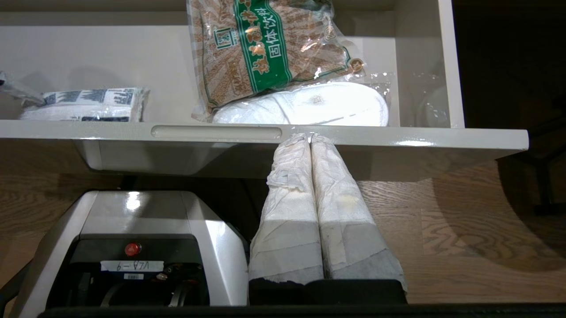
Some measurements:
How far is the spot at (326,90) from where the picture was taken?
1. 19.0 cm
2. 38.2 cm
2. 38.2 cm

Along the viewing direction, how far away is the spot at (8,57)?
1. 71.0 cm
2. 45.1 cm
2. 45.1 cm

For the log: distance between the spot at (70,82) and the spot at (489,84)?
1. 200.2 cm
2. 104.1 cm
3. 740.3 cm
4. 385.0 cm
2. 104.1 cm

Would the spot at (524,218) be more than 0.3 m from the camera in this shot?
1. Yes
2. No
1. Yes

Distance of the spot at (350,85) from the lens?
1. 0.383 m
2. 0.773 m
1. 0.383 m

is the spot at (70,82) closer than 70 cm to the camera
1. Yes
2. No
1. Yes

